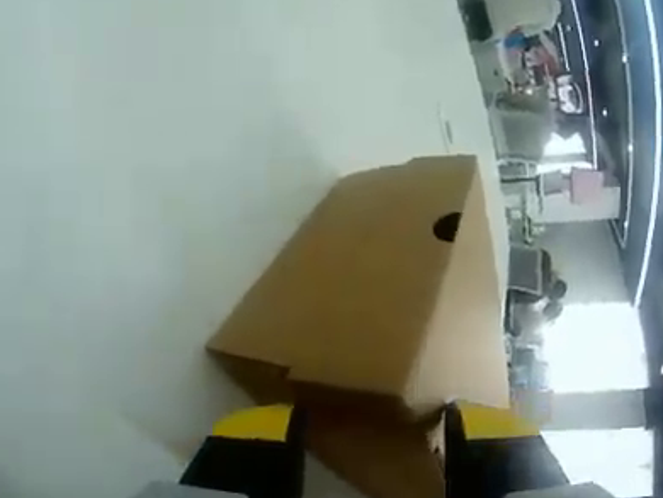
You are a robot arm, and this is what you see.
point (611, 359) z distance from camera: 131.7 in
distance camera to point (378, 447): 4.9 in
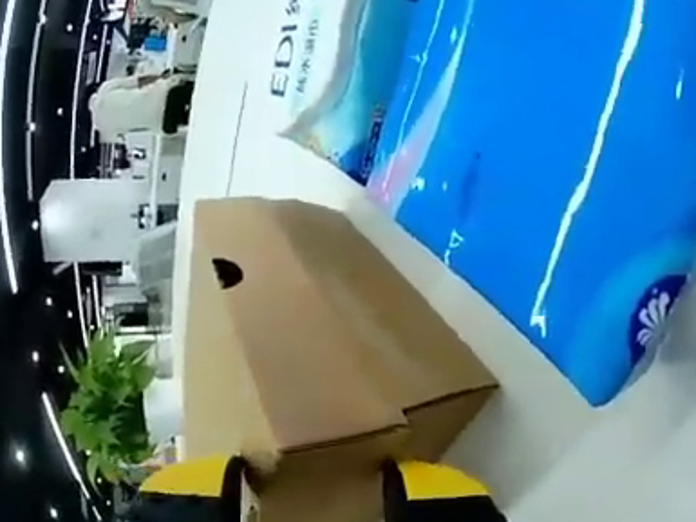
the big tissue pack at (559, 120) z distance from camera: 2.4 in
distance camera to point (396, 51): 4.7 in
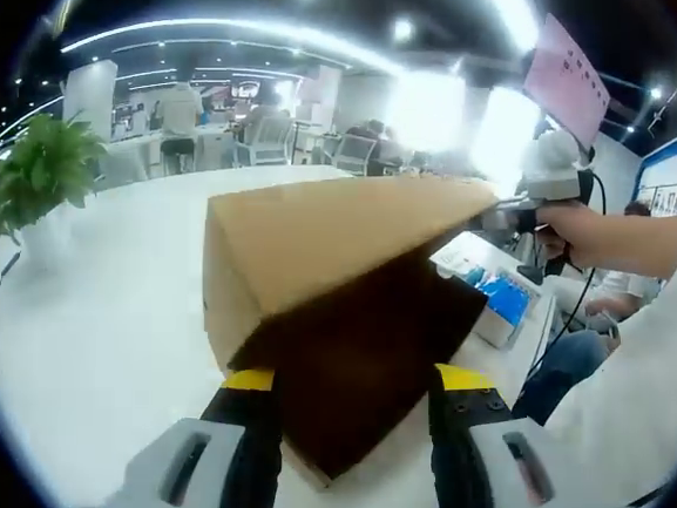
the blue tissue pack at (506, 298) z distance from camera: 13.5 in
distance camera to the brown cardboard shoe box at (351, 327): 11.9 in
